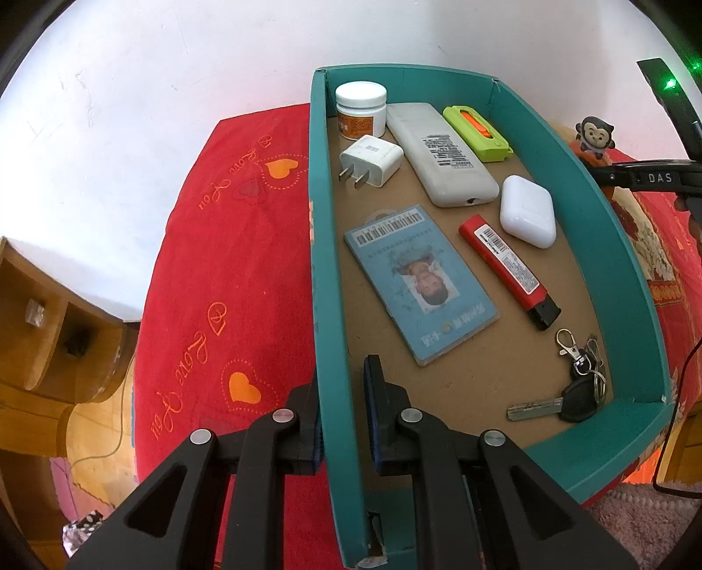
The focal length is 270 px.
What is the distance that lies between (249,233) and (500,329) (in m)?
0.17

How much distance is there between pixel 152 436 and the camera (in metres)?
0.12

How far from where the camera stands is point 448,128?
18.1 cm

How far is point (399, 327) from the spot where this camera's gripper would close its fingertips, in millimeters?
35

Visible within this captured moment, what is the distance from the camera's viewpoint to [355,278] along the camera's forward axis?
148mm

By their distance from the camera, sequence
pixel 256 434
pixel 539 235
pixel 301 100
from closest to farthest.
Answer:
pixel 256 434 → pixel 539 235 → pixel 301 100

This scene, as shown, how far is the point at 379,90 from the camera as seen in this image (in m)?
0.16

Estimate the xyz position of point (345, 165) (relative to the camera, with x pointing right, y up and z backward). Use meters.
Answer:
(-0.004, 0.105, -0.177)

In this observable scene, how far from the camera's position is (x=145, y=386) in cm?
13.4

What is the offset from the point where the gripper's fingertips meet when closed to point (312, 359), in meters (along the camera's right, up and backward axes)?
(-0.020, 0.009, -0.007)

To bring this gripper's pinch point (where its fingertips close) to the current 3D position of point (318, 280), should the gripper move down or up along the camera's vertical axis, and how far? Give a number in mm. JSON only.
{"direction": "up", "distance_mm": 45}

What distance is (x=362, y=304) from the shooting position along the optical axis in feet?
0.47

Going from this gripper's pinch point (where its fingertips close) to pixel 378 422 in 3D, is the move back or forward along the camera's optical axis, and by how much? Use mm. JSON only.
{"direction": "back", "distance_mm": 54}

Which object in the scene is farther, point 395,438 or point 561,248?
point 561,248

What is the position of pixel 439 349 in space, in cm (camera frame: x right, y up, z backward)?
(4.3, -2.0, -12.6)

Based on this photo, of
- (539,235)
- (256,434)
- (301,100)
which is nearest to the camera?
(256,434)

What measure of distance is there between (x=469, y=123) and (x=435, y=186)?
0.11m

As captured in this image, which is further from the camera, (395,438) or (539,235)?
(539,235)

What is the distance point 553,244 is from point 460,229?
0.08m

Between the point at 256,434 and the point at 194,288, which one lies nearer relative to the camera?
the point at 256,434

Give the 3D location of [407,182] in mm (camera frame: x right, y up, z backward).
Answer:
(41, 92, -176)

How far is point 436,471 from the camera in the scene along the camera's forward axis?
0.06 meters

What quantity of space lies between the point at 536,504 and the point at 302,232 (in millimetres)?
178

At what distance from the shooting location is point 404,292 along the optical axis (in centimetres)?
13.8

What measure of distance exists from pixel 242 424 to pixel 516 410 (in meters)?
0.14

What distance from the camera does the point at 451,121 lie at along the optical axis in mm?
195
